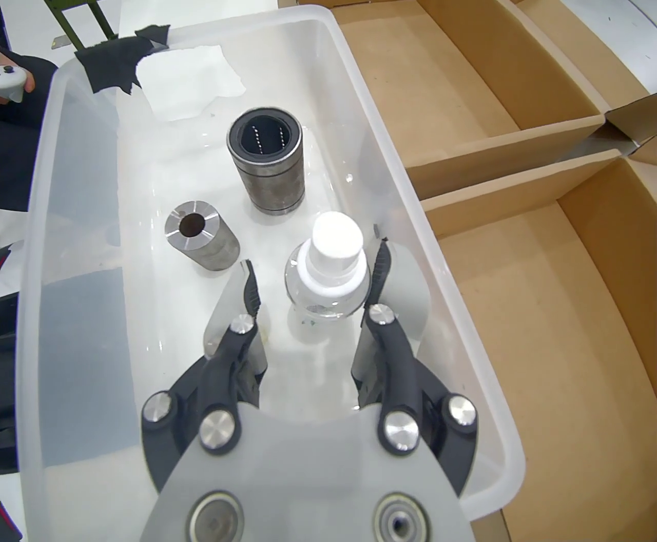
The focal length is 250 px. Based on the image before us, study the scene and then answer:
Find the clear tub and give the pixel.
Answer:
(395, 175)

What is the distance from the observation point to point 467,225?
0.20 metres

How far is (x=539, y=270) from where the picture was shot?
0.20 m

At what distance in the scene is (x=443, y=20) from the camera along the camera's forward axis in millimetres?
293

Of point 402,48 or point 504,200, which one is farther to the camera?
point 402,48

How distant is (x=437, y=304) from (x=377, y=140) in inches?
3.59

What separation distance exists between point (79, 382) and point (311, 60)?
268mm

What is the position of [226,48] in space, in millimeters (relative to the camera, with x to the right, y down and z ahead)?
(-69, -156, 169)

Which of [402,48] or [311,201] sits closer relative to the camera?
[311,201]

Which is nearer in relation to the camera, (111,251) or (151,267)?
(111,251)

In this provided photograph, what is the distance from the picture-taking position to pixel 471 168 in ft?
0.61

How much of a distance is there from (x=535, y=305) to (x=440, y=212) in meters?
0.13

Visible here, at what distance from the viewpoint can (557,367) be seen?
0.598 feet

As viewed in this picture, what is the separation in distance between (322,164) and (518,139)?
161mm

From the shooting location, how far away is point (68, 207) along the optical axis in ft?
0.44

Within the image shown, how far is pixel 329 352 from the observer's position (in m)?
0.19

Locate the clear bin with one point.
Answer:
(381, 149)

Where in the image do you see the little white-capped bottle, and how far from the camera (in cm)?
[334, 247], 6.8 cm

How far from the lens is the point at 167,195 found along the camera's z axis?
8.94 inches

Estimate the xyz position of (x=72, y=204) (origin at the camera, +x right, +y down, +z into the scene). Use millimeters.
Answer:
(-150, -35, 139)
